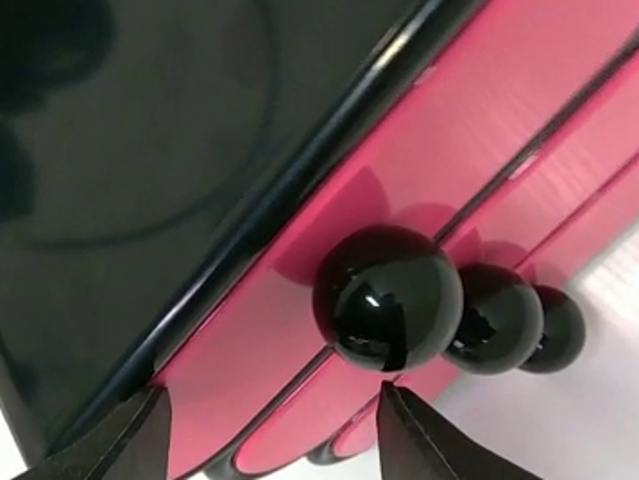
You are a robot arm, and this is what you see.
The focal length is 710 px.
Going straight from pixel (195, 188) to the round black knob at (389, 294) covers 41 mm.
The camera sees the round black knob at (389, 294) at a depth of 133 mm.
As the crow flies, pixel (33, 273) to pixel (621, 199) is 164 mm.
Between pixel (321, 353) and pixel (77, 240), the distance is 61 mm.
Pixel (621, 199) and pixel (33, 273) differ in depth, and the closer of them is pixel (33, 273).
